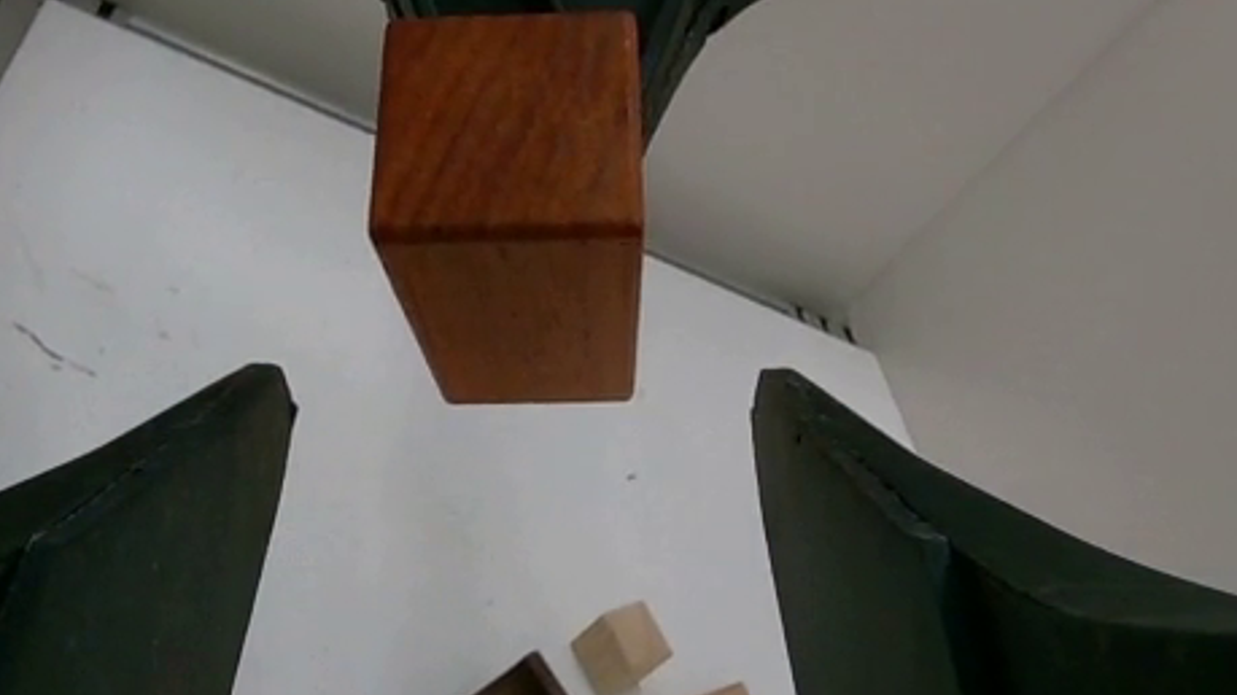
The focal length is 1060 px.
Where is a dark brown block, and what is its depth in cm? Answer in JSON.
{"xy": [508, 171], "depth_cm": 11.8}
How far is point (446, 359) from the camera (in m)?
0.147
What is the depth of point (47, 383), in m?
0.453
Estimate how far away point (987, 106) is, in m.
0.845
